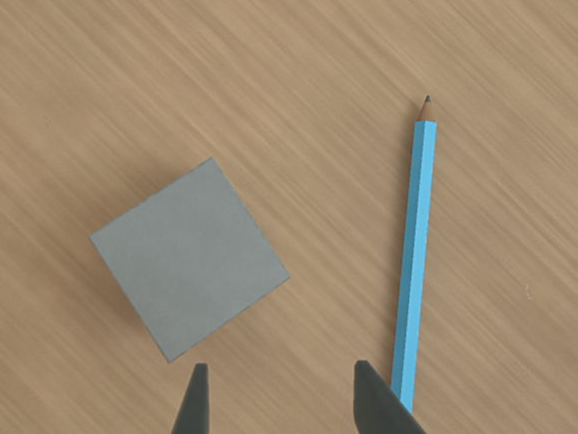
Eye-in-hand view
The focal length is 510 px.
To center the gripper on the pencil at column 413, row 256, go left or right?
right
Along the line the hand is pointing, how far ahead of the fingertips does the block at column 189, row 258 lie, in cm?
4.1 cm in the pointing direction.
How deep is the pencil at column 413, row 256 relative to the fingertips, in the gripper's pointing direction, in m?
0.078 m in the pointing direction.
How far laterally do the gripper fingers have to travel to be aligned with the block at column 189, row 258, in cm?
My estimate is 2.0 cm to the left.
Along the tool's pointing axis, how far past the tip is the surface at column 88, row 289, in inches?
That'd be 2.8 in.
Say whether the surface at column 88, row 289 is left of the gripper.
Yes.
